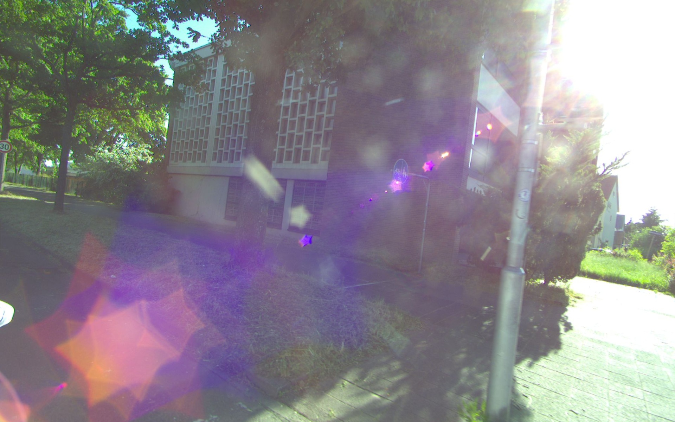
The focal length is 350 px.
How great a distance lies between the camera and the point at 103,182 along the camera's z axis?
25.9 m

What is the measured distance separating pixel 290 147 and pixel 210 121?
7150mm

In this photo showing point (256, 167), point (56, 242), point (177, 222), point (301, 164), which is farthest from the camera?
point (177, 222)

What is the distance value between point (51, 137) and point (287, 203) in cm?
3200

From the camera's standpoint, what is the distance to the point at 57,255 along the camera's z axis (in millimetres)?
7017

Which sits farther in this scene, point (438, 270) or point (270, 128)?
point (438, 270)

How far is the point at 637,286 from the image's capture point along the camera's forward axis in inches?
505

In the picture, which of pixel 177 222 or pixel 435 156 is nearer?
pixel 435 156

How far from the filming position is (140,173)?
869 inches

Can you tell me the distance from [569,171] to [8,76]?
2468 centimetres

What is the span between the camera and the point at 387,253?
1242 centimetres

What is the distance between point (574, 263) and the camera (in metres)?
8.58

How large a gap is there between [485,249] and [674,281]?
324 inches

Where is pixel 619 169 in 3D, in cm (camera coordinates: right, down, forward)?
(614, -107, 758)

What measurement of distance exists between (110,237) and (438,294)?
8314mm

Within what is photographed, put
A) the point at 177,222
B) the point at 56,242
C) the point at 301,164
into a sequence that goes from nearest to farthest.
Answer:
the point at 56,242 < the point at 301,164 < the point at 177,222

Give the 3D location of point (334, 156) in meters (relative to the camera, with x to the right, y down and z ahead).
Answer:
(-0.18, -2.57, 14.40)

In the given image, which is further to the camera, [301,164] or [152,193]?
[152,193]

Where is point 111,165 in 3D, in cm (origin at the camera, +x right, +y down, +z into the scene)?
(-1657, -383, 2527)

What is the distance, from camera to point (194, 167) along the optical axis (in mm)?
21261

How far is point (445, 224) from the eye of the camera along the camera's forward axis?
11331mm

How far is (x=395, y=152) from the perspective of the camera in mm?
12669

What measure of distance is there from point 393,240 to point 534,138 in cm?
1000
